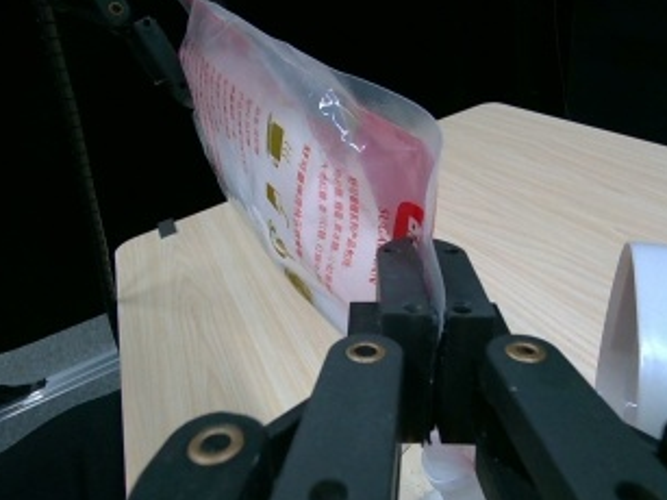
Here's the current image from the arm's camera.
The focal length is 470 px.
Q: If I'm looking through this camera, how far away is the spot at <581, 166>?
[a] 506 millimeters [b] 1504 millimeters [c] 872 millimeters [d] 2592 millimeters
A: a
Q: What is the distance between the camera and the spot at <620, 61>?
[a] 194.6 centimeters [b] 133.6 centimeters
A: b
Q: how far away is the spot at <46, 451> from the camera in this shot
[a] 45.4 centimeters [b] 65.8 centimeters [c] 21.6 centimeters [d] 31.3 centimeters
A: a
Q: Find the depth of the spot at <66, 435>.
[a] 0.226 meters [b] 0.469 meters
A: b
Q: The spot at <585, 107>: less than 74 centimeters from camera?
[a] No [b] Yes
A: a
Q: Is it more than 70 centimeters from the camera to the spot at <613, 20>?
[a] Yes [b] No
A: a
